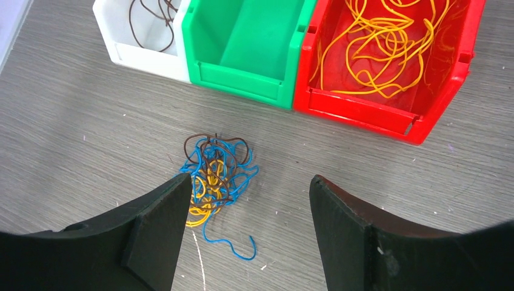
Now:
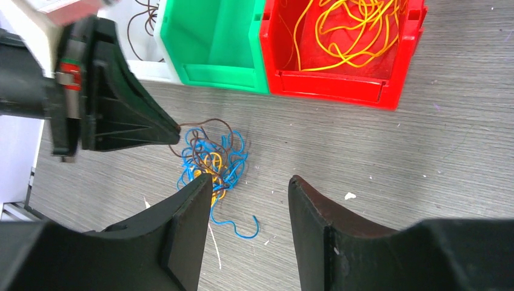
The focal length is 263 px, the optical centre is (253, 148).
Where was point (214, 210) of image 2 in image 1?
[205, 225]
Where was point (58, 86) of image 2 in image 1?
moved
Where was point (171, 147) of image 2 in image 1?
[161, 150]
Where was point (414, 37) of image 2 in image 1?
[462, 79]
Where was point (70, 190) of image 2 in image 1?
[13, 183]
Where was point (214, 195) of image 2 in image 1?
[209, 208]
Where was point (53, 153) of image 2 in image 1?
moved
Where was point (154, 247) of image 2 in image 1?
on the gripper
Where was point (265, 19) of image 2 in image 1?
[310, 32]
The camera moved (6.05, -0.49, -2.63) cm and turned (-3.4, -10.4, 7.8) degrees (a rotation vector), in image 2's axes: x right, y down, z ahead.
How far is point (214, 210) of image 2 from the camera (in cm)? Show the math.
Match in image 1: (205, 225)
Lens distortion: small
Without the rotation = (205, 225) rotated by (3.4, 10.4, -7.8) degrees = (263, 210)
Shift in x = 263 - 214 = 49 px
Pixels from centre = 263 - 253 = 10 px
Depth = (focal length × move right - pixels from centre × move ahead) / shift = (263 × 6.05 - 10 × (-2.63)) / 49 = (1591.15 - (-26.3)) / 49 = 1617.45 / 49 = 33.0 cm
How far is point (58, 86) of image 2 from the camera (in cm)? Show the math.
Match in image 1: it moved, so can't triangulate
Depth ≈ 17.0 cm
